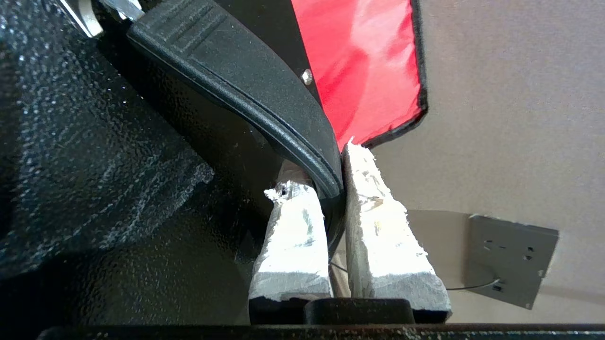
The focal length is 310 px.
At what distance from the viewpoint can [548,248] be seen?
0.385 meters

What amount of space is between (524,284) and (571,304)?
6.3 centimetres

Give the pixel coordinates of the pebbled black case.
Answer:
(104, 155)

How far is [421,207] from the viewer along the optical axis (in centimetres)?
43.6

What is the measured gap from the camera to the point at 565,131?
0.293m

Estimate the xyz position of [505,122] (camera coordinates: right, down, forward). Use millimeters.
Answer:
(207, -51, 312)

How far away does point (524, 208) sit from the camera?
365mm

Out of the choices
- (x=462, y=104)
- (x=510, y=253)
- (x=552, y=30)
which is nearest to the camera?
(x=552, y=30)

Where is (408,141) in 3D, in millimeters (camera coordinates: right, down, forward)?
(128, -37, 376)

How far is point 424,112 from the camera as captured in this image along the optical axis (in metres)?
0.340

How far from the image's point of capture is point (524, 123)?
0.305 metres

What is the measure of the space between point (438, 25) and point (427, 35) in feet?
0.041

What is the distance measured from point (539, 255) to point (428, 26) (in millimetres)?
334

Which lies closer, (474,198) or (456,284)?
(474,198)

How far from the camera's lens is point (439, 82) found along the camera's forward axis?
12.38 inches

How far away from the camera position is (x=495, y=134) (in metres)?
0.324

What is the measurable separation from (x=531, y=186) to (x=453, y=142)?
99 mm

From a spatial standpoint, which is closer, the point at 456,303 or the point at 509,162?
the point at 509,162
